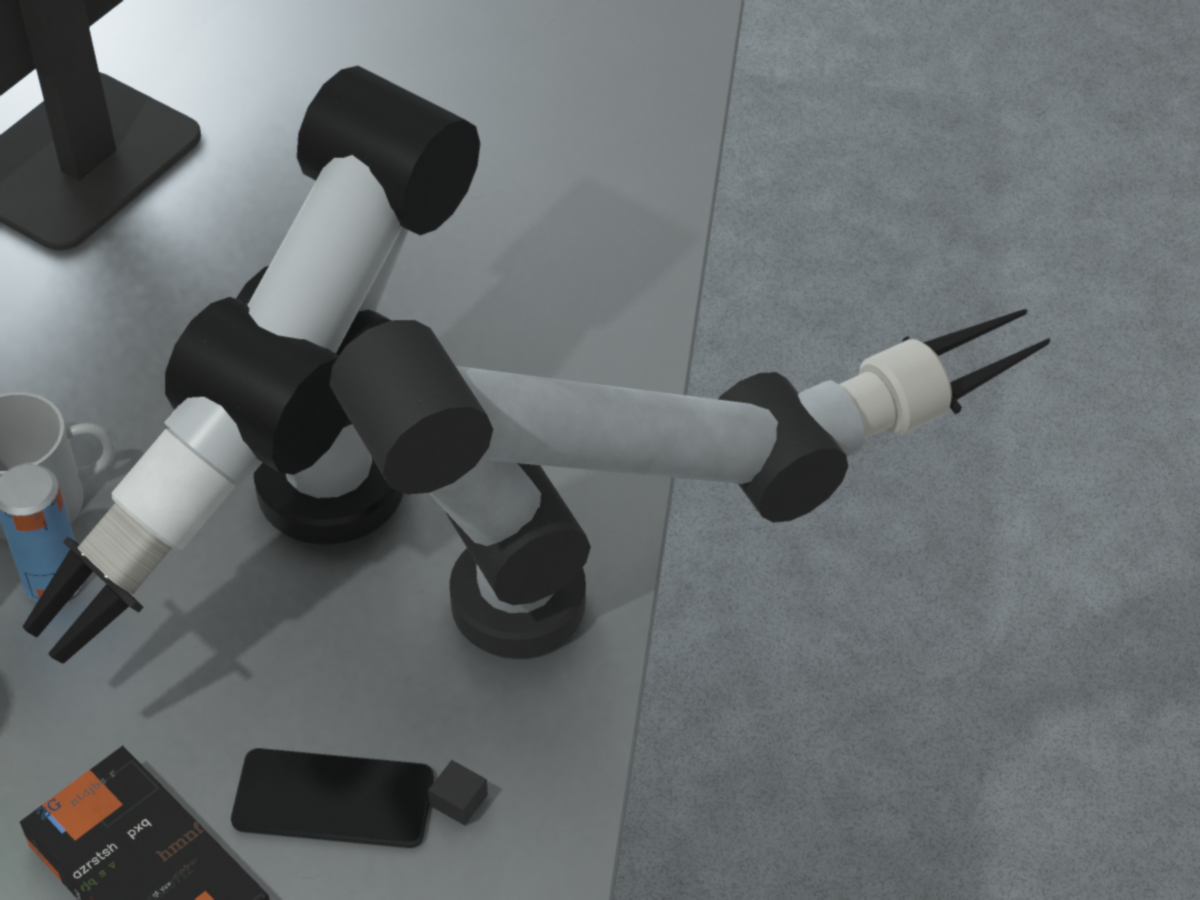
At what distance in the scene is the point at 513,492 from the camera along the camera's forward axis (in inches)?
66.99

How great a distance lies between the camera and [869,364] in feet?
6.228

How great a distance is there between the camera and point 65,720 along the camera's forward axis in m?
1.794

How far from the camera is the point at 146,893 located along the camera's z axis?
1.650m

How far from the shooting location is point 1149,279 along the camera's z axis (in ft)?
10.603

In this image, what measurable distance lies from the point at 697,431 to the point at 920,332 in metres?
1.462

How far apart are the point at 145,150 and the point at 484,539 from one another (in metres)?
0.713

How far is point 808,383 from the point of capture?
3.095 meters

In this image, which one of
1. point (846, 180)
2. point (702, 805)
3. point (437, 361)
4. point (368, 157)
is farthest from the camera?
point (846, 180)

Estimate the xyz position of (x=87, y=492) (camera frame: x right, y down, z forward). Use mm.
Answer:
(-460, 38, 1945)

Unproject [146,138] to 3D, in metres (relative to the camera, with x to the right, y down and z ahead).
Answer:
(-0.465, -0.319, 2.222)

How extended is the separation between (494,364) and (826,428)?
1.178 ft

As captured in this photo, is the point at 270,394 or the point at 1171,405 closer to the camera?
the point at 270,394

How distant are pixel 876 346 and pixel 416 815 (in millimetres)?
1575

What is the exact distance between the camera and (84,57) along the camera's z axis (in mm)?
2100

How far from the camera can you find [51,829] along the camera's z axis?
5.523 ft

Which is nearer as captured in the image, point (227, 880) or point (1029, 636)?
point (227, 880)
